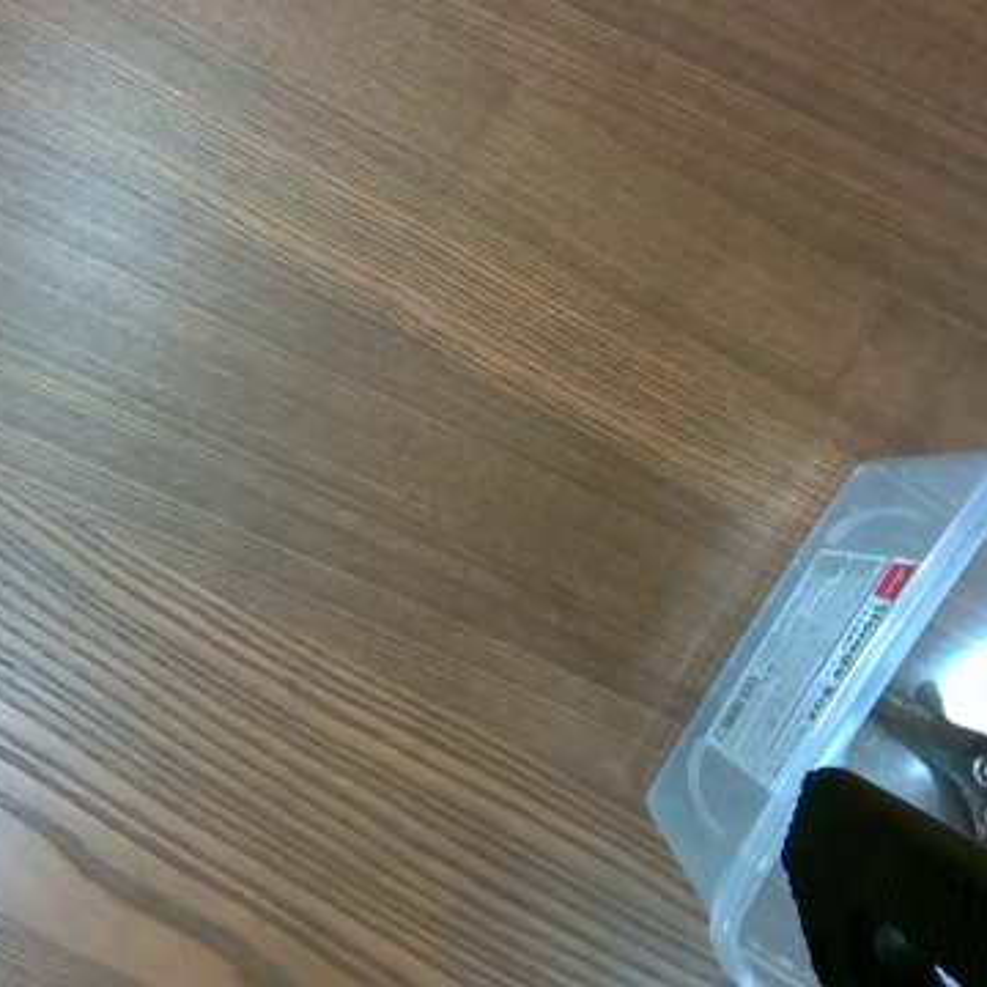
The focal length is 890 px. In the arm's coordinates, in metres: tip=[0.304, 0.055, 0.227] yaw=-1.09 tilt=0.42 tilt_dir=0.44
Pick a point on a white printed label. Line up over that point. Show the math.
White printed label: at (848, 590)
Where the gripper would land: (363, 559)
Gap right in the image ≈ 0.154 m
Gap up in the image ≈ -0.003 m
Image right, in the arm's axes = (cos(yaw), sin(yaw)) = (cos(-1.09), sin(-1.09)) = (0.462, -0.887)
Image up, in the arm's axes = (-sin(yaw), cos(yaw)) = (0.887, 0.462)
Move = gap right * image right + gap up * image up = 0.154 * (0.462, -0.887) + (-0.003) * (0.887, 0.462) = (0.068, -0.138) m
Goal = tip + move = (0.304, 0.055) + (0.068, -0.138) = (0.372, -0.083) m
Distance to move = sqrt(0.068^2 + (-0.138)^2) = 0.154 m
Lined up before moving (within 0.02 m)? 0.154 >= 0.02, so no
